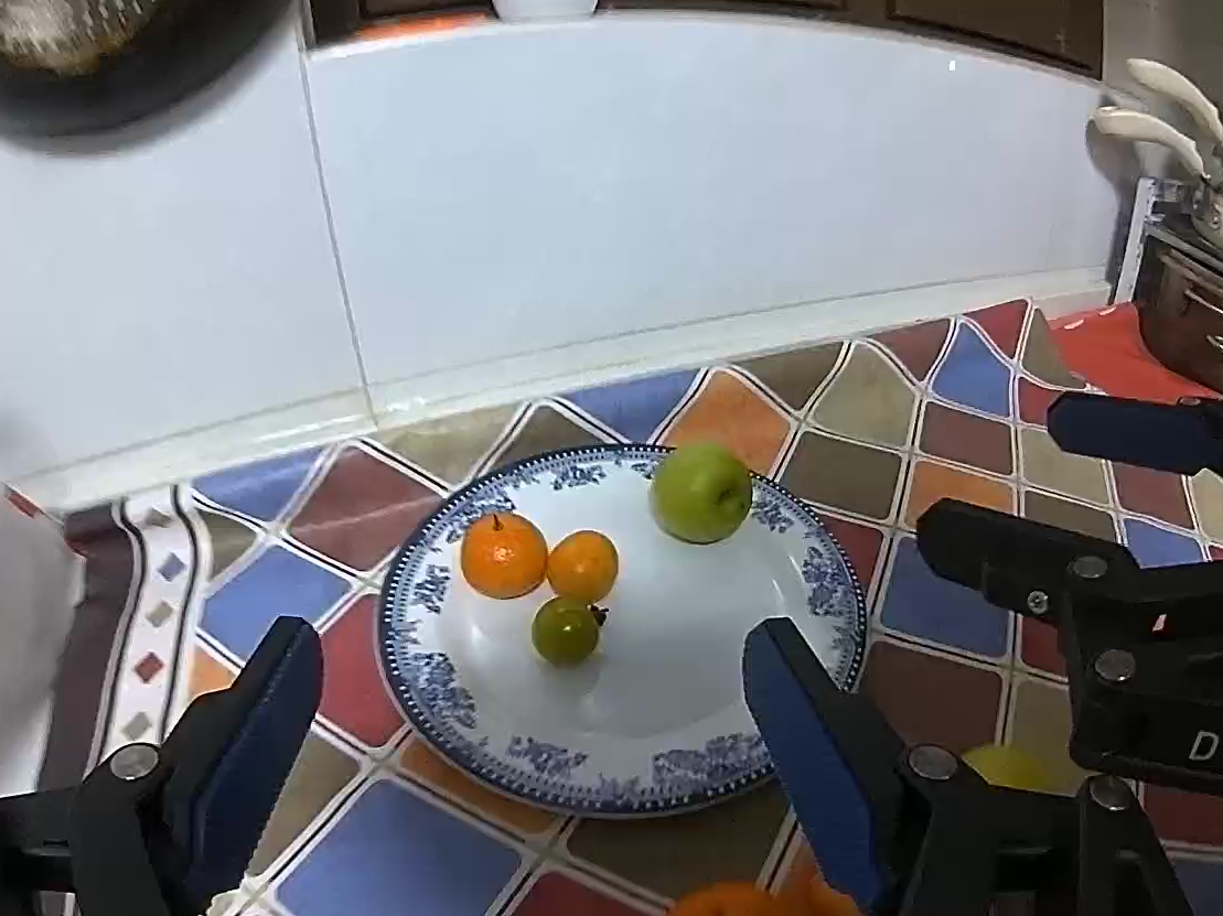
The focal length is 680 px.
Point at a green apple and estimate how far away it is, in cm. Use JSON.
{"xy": [703, 488], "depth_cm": 30.9}
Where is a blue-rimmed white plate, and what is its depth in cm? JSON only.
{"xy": [647, 728], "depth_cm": 24.6}
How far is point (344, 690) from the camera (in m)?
0.28
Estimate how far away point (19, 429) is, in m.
0.32
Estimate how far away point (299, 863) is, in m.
0.21
